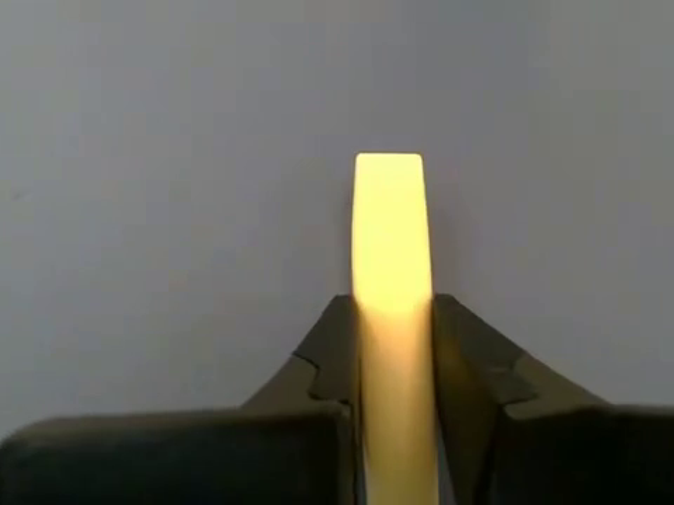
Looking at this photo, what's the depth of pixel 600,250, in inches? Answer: 4.4 in
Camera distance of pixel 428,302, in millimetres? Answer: 94 mm
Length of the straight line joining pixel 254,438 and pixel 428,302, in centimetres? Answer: 6.4 cm
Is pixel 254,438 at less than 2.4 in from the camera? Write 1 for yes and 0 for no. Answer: 1
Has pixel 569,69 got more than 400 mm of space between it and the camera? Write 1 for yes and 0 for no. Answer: 0
